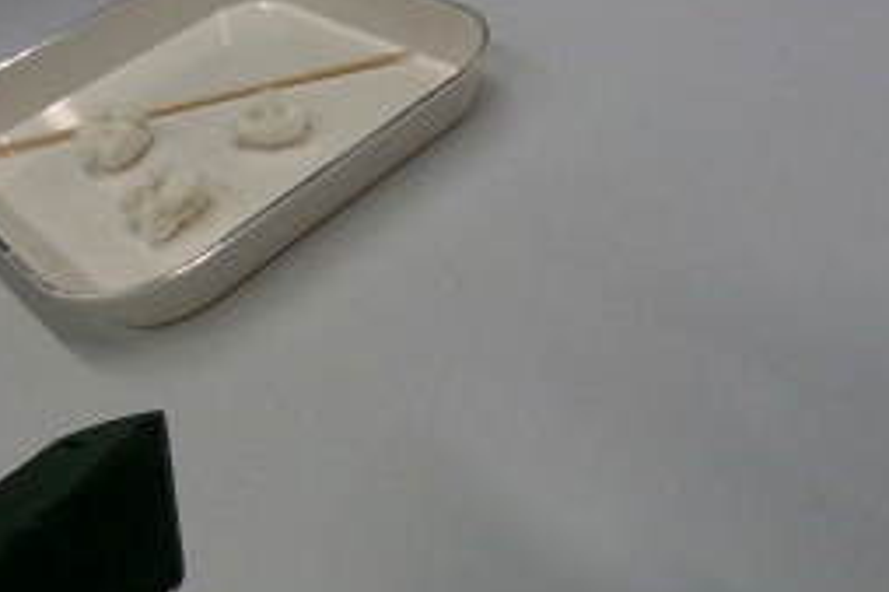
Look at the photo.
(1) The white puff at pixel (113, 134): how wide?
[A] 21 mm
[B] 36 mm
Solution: A
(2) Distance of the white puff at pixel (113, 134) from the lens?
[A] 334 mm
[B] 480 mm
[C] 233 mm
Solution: C
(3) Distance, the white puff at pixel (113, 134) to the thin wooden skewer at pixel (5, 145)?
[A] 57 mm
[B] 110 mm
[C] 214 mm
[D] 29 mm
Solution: A
